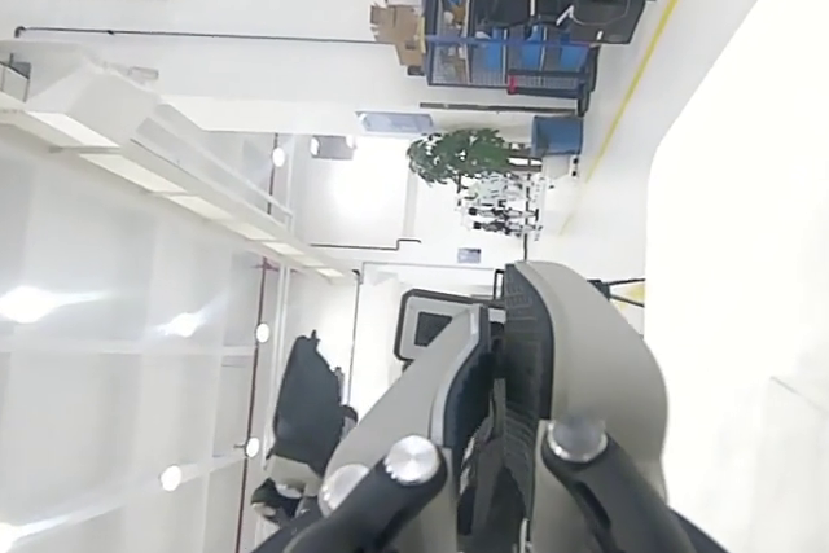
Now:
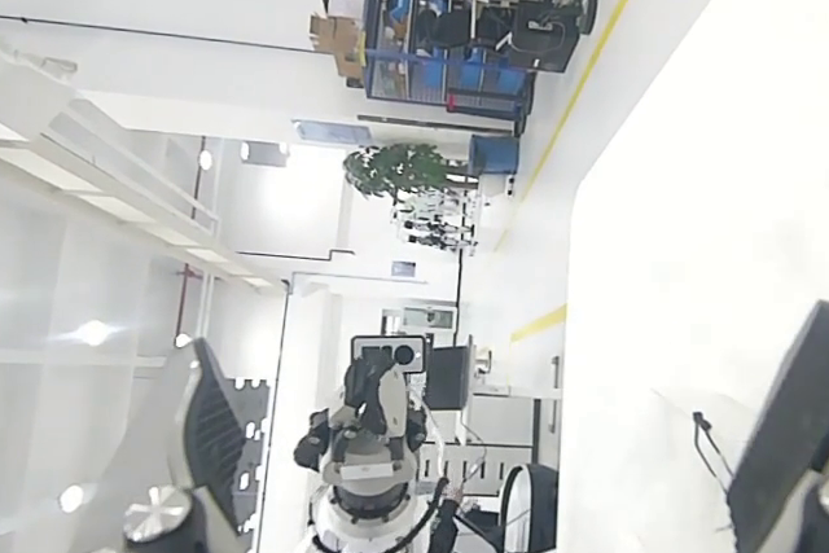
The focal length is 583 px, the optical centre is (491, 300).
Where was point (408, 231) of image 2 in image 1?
[472, 217]
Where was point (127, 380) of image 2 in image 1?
[215, 368]
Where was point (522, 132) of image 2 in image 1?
[586, 110]
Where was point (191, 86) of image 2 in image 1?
[261, 85]
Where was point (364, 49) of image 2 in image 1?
[424, 36]
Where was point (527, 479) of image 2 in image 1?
hidden
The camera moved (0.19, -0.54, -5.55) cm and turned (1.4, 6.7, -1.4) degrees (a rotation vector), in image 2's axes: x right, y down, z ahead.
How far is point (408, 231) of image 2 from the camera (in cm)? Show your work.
In image 1: (472, 217)
Lens distortion: small
Without the rotation = (472, 217) rotated by (-1.4, -6.7, 1.4) degrees = (405, 229)
Disparity in x = 405 - 408 = -3 px, too small to triangulate
Depth ≈ 672.9 cm
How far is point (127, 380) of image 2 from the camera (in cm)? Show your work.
In image 1: (215, 368)
Lens distortion: small
Without the rotation = (215, 368) rotated by (-1.4, -6.7, 1.4) degrees = (123, 379)
Disparity in x = 123 - 127 = -4 px, too small to triangulate
Depth ≈ 625.3 cm
